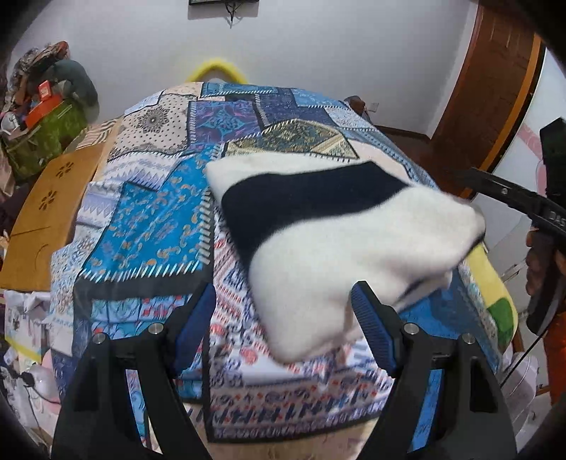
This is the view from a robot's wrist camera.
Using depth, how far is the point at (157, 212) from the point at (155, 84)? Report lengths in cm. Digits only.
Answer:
130.7
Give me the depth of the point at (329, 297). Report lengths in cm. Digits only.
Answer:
12.0
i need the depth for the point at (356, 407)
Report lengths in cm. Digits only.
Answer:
11.5
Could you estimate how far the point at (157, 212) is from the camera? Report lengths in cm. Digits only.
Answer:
27.5
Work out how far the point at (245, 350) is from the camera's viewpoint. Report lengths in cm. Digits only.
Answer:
15.6
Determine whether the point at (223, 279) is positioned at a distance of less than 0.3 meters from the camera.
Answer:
yes
